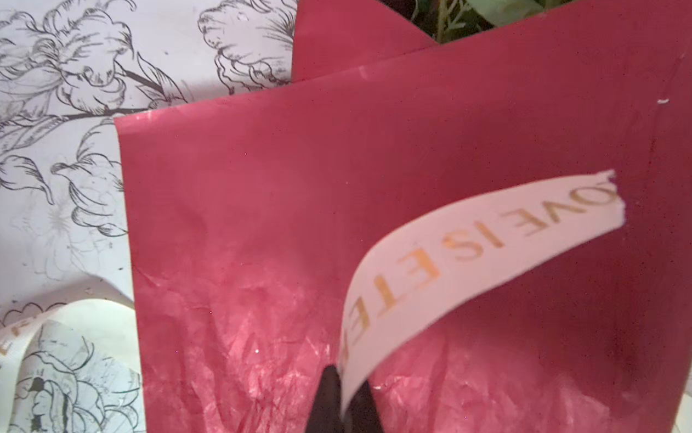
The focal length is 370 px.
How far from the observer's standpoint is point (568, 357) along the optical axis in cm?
15.3

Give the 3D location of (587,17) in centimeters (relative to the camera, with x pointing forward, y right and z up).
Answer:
(15.1, 10.2, 7.9)

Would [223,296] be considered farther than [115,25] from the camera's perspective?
No

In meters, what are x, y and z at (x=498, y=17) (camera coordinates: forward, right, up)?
(0.178, 0.076, 0.094)

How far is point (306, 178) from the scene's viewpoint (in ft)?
0.592

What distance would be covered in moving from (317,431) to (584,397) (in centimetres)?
12.5

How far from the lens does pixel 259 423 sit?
180 millimetres

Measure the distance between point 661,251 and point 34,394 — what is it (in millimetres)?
296

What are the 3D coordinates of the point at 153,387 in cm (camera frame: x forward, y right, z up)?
(17.3, -8.6, -7.0)

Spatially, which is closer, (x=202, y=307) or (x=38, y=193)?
(x=202, y=307)

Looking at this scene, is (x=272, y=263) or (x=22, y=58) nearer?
(x=272, y=263)

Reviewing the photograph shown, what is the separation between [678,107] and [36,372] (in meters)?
0.319

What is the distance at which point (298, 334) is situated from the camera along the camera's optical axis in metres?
0.183

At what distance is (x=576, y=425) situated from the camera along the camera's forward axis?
15.1 cm

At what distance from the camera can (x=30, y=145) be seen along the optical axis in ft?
0.666

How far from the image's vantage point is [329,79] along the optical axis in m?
0.178

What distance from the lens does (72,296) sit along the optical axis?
0.200 m

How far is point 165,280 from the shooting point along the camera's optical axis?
17.8 centimetres

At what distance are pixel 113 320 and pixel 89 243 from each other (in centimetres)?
4.1

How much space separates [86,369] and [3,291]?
60mm

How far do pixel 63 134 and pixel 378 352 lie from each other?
0.216 metres

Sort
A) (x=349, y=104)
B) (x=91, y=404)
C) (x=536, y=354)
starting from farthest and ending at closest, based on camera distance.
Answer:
(x=91, y=404), (x=349, y=104), (x=536, y=354)

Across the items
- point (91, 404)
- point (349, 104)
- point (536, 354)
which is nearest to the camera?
point (536, 354)
